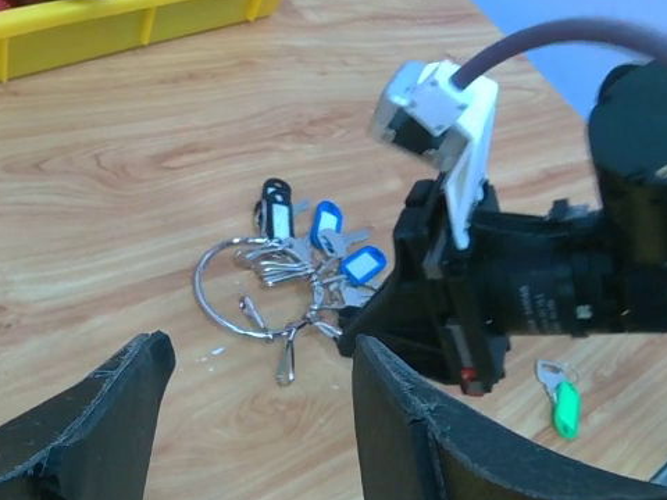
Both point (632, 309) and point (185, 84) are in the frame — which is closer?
point (632, 309)

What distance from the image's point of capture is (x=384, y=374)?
115 millimetres

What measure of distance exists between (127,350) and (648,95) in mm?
186

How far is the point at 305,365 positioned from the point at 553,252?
0.172 metres

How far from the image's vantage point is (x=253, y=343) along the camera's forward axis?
1.221 ft

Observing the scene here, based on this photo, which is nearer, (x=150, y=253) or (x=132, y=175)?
(x=150, y=253)

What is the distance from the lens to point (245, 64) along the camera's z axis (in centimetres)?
53.8

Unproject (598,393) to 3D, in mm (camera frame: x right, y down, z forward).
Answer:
(203, 112, 487)

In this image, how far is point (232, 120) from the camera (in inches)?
19.13

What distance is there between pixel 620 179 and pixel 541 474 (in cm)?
15.3

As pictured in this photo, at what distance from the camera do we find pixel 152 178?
41.3 centimetres

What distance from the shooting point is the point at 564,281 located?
26.8 cm

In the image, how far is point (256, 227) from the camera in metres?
0.430

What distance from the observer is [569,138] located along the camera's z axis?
0.720 meters

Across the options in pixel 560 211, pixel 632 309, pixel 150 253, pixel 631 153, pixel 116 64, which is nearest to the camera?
pixel 631 153

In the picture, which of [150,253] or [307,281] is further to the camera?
[307,281]

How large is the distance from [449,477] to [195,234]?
345mm

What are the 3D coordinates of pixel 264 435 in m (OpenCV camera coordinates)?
(-0.040, 0.107, 0.339)

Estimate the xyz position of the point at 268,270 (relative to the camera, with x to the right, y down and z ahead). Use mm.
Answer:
(-45, 14, 409)

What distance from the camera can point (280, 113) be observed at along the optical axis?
1.699ft

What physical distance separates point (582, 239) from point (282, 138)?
0.288 meters

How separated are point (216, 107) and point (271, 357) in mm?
224

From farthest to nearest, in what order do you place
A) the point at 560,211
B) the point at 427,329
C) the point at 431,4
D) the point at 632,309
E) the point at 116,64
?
the point at 431,4
the point at 116,64
the point at 427,329
the point at 560,211
the point at 632,309
